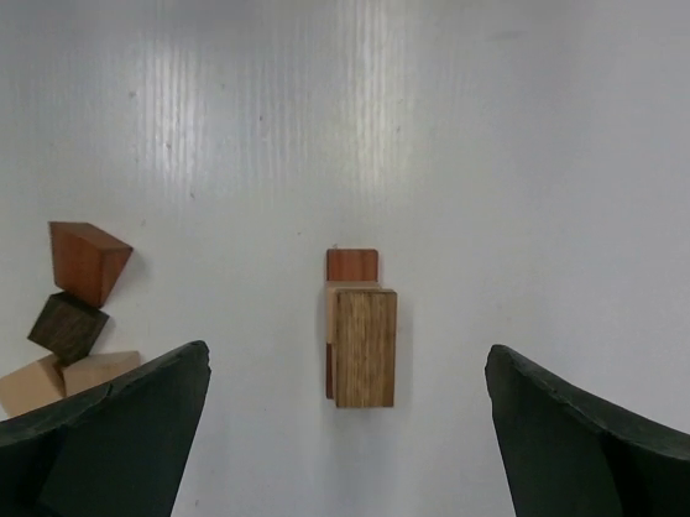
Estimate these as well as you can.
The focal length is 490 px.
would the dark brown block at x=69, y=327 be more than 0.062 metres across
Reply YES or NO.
NO.
